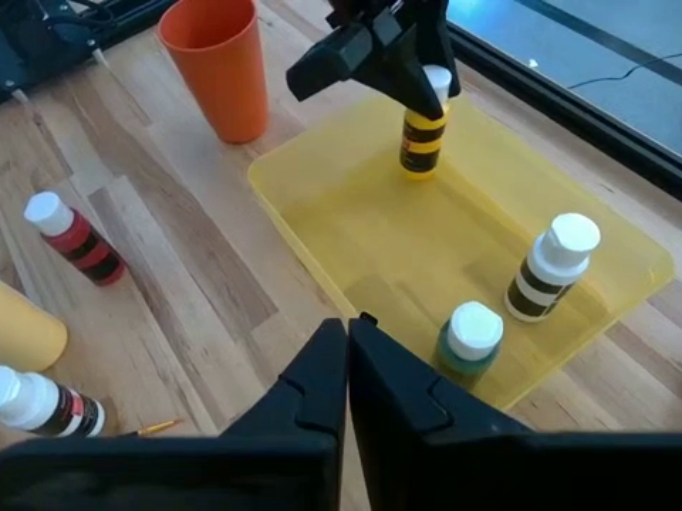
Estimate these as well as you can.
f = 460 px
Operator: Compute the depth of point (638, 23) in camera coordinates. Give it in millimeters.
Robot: Somewhere near 1819mm.
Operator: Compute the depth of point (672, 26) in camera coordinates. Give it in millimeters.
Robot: Somewhere near 1791mm.
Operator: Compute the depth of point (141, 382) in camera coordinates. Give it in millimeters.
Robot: Somewhere near 350mm.
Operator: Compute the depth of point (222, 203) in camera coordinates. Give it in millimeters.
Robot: Somewhere near 434mm.
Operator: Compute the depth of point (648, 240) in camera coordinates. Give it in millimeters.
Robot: Somewhere near 307mm.
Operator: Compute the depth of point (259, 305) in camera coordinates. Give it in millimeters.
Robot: Somewhere near 377mm.
